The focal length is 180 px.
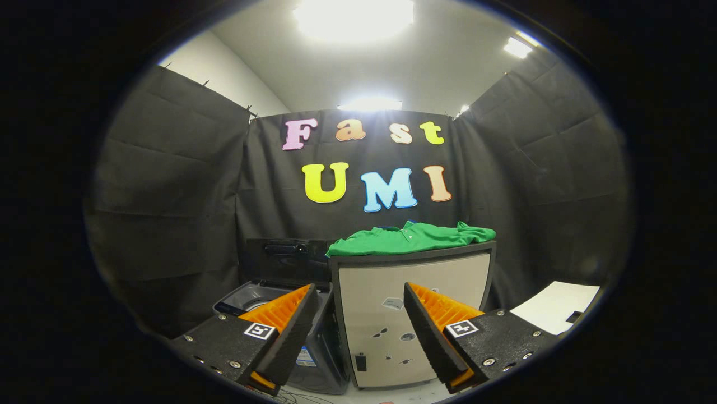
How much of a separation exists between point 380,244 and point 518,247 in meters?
0.900

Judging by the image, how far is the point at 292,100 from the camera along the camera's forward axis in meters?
2.446

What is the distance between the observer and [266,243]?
0.637 m

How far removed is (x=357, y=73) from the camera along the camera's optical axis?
6.327ft

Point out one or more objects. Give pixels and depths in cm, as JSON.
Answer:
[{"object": "cabinet", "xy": [392, 322], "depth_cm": 37.8}, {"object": "open washing machine", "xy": [251, 297], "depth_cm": 55.2}, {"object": "green shirt", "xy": [412, 237], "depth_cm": 49.8}]

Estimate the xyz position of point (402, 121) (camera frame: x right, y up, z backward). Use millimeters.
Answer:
(315, 827, -1324)

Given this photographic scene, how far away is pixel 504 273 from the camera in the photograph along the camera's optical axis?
78.9 cm

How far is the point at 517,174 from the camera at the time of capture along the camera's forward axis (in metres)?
0.758

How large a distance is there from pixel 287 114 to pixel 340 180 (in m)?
0.903

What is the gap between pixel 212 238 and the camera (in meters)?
0.795

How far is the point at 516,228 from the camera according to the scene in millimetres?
766

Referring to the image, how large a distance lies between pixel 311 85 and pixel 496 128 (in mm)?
2655

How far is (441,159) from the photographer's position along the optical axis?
1.201 m

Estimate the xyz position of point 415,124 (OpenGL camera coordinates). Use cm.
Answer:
(42.4, 79.8, -130.9)

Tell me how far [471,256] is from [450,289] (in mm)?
103

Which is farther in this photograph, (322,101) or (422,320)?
(322,101)

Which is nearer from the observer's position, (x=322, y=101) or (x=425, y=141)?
(x=425, y=141)

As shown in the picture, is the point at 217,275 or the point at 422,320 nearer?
the point at 422,320
